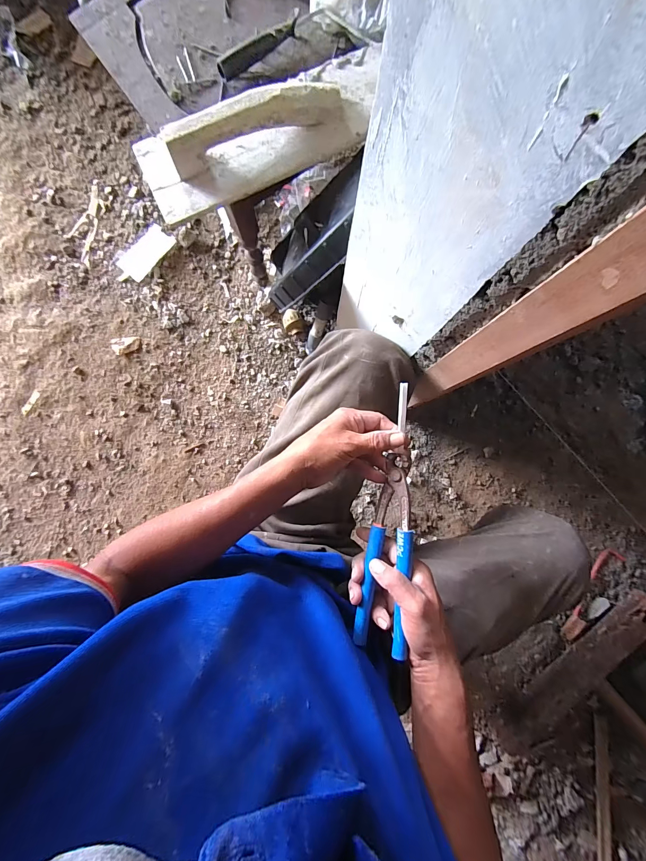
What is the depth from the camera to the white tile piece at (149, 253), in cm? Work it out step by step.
Opposite edges: (124, 278), (170, 234)
Actual span parallel to the image plane ≈ 16.0 cm
Span in the image = √((170 − 124)² + (278 − 234)²) = 64 px
Focal length ≈ 340 px
Depth = focal length × actual span ÷ span in the image = 340 × 16.0 ÷ 64 = 85.0 cm
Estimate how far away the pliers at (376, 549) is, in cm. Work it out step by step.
Opposite edges: (406, 471), (394, 659)
Actual span parallel to the image plane ≈ 21.9 cm
Span in the image = √((406 − 394)² + (659 − 471)²) = 188 px
Depth = focal length × actual span ÷ span in the image = 340 × 21.9 ÷ 188 = 39.6 cm
